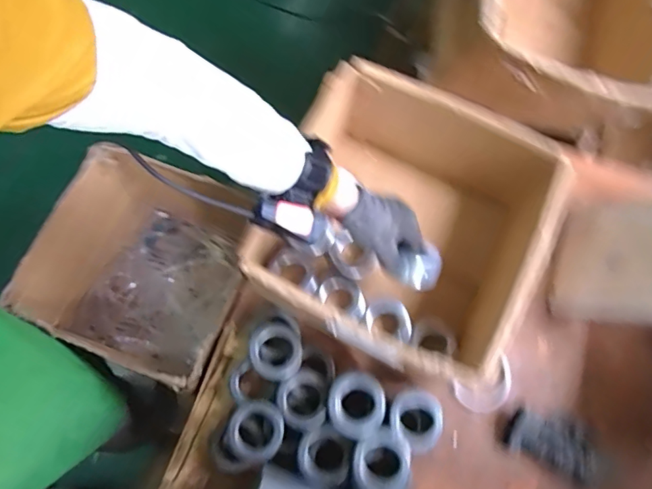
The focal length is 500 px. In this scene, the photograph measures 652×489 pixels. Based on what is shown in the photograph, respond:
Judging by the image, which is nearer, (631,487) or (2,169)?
(631,487)

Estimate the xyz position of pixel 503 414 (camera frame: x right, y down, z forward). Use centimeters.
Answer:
(24.6, 23.6, 69.5)

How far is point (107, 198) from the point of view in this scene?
85.0 centimetres

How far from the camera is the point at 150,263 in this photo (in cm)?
97.4

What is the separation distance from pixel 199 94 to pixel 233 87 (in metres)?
0.031

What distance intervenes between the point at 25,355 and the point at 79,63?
403mm

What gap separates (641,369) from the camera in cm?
71.6

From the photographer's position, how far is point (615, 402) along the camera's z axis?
2.342 ft

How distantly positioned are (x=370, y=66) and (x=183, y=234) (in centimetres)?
57.8

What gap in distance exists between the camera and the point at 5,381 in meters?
0.499

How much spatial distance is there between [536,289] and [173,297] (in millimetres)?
655

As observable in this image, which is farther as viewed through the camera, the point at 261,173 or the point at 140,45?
the point at 261,173

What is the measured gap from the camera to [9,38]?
9.66 inches

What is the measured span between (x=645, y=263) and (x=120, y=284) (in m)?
0.879

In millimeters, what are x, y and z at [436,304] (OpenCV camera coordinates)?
(177, 97, 801)

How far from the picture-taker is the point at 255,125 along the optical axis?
17.81 inches

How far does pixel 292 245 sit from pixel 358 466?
29.8 cm

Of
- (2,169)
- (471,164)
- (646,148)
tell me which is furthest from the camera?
(646,148)

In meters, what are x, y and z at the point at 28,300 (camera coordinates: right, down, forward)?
(-0.466, 0.087, 0.781)

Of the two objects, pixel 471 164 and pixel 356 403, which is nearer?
pixel 356 403

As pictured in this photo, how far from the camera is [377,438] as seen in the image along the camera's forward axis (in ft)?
1.921

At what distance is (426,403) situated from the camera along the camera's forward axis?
630 millimetres

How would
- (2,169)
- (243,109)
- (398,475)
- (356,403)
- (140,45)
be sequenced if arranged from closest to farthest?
(140,45)
(243,109)
(398,475)
(356,403)
(2,169)
